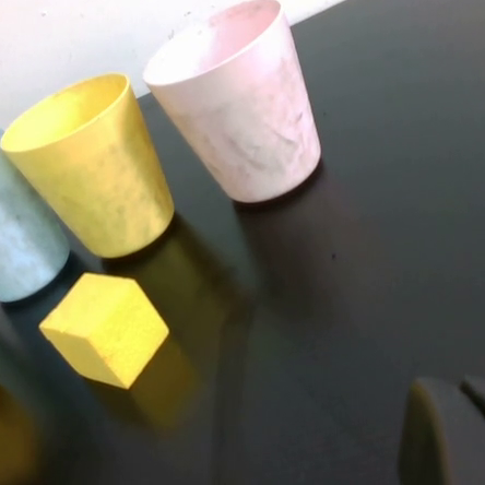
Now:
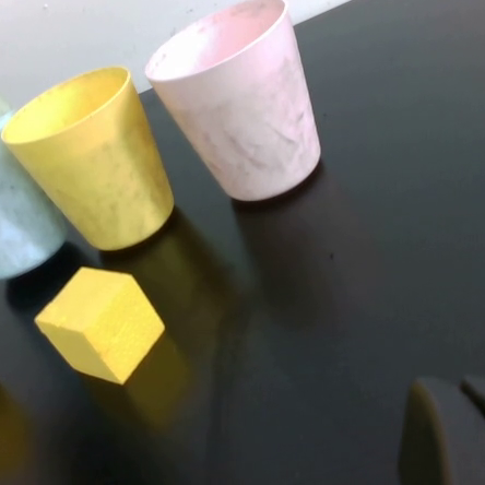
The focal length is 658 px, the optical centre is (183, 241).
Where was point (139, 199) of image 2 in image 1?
[140, 203]
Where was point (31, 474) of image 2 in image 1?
[39, 480]
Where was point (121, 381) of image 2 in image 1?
[127, 386]
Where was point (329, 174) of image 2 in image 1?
[330, 172]
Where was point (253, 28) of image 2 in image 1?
[250, 30]
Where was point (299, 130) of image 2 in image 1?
[299, 130]
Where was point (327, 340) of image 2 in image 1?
[330, 339]
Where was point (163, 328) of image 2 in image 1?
[167, 332]
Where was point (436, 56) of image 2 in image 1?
[434, 52]
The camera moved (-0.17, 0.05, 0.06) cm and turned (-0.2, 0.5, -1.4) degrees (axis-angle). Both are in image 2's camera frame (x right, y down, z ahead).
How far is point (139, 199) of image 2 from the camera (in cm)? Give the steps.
Match in image 1: (140, 203)
Lens distortion: small
Corrected for the turn = (140, 203) rotated by (0.2, -0.5, 1.4) degrees = (135, 200)
Parallax in x = 135 - 139 = -4 px, too small to triangulate
Estimated depth ≈ 32.6 cm
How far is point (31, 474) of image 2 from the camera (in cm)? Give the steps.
Match in image 1: (39, 480)
Lens distortion: small
Corrected for the turn = (39, 480) rotated by (0.2, -0.5, 1.4) degrees = (27, 474)
Parallax in x = 27 - 31 = -4 px, too small to triangulate
Estimated depth ≈ 24.9 cm
